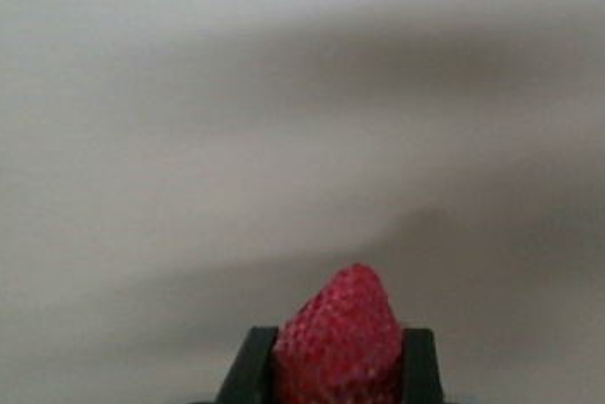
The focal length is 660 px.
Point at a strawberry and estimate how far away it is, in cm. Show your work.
Location: (337, 358)
Edge pixels: (270, 357), (402, 361)
Size in the image = √((402 - 270)² + (361 - 357)²) = 132 px
Real size ≈ 2.9 cm
Distance from the camera = focal length × real size / size in the image = 660 × 2.9 / 132 = 14.5 cm
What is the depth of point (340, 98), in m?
0.202
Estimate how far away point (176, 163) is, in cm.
20.7
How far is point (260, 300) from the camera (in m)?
0.217
